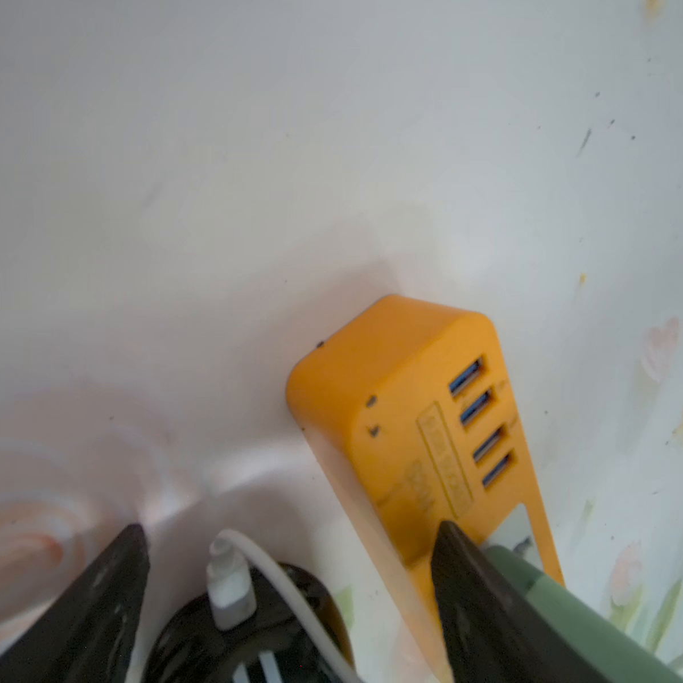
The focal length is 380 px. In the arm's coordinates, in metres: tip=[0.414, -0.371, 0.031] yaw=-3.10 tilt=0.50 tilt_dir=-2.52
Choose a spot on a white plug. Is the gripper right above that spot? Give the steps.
White plug: pixel (231, 596)
Spot straight below the gripper: (266, 500)
Gap right in the picture ≈ -0.015 m
Gap up in the picture ≈ -0.010 m
Picture right, in the arm's axes = (cos(yaw), sin(yaw)) = (cos(-3.10), sin(-3.10)) = (-0.999, -0.042)
Picture up, in the arm's axes = (-sin(yaw), cos(yaw)) = (0.042, -0.999)
Move = gap right × picture right + gap up × picture up = -0.015 × (-0.999, -0.042) + (-0.010) × (0.042, -0.999) = (0.015, 0.011) m
Goal = tip + move = (0.414, -0.371) + (0.015, 0.011) = (0.429, -0.360) m
Distance to move = √(0.015² + 0.011²) = 0.019 m
Lined up (within 0.02 m)? 0.019 < 0.02, so yes
